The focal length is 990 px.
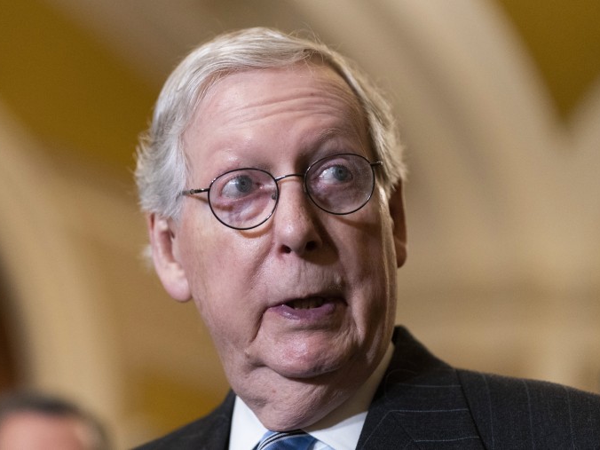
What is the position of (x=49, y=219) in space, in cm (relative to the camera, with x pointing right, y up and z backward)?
(-190, 4, -752)

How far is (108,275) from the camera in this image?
780cm

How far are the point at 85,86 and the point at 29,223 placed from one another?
111cm

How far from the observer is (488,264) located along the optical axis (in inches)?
318

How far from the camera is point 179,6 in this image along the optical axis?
6.75 meters

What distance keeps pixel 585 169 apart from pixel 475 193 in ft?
2.86

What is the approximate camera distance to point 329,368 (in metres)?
2.06

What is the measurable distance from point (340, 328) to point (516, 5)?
17.3ft

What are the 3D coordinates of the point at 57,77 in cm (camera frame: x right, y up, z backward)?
(-176, 107, -719)

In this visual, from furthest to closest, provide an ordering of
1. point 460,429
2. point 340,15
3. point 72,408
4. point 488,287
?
point 488,287, point 340,15, point 72,408, point 460,429

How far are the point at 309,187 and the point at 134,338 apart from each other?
6.00 metres

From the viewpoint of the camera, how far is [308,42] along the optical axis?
7.66ft

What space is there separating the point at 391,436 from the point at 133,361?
19.6 feet

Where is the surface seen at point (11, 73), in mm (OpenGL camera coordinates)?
(-2057, 1084, -7071)

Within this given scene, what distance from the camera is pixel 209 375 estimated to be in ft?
27.5

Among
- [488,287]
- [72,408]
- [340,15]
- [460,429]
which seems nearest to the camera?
[460,429]

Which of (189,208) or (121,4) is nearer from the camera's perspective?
(189,208)

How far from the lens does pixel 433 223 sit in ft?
27.0

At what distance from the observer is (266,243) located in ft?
6.86

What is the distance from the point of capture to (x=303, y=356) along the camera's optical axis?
204cm

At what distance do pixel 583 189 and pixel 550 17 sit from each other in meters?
1.53

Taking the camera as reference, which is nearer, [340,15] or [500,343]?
[340,15]

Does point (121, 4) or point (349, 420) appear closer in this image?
point (349, 420)
